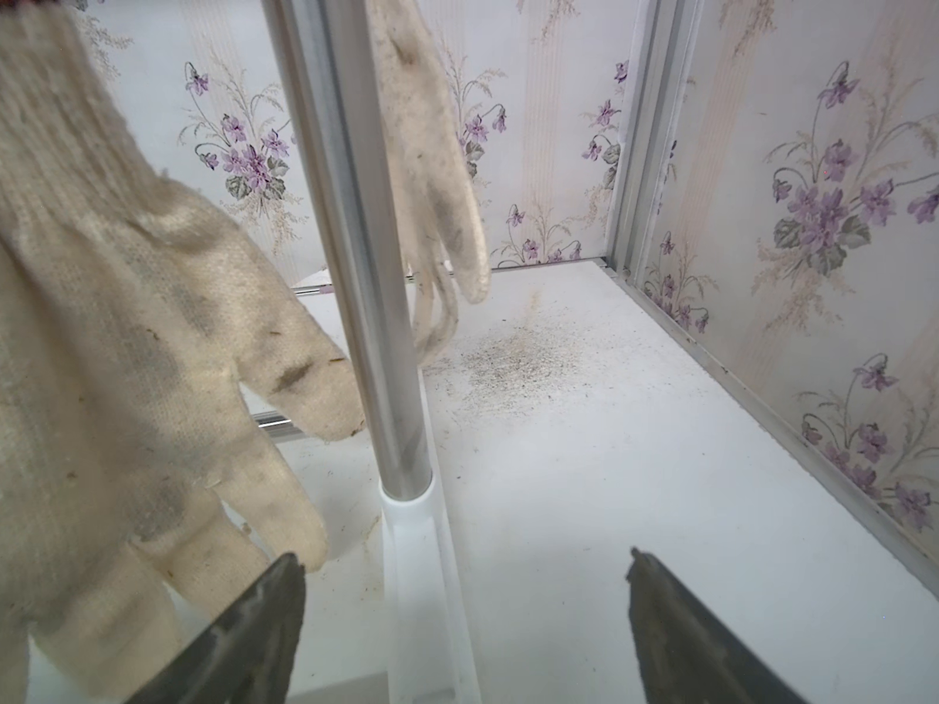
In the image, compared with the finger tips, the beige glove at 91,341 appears higher.
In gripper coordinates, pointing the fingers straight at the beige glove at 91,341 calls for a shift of 10.3 cm left and 4.1 cm up.
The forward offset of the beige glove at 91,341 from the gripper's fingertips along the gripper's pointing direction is 3.6 cm.
